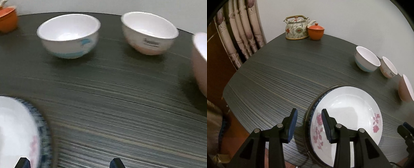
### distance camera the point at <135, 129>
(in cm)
~21.5 centimetres

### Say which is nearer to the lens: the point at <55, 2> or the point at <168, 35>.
The point at <168, 35>

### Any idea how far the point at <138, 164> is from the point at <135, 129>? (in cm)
~5.0 centimetres

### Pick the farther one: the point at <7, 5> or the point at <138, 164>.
The point at <7, 5>

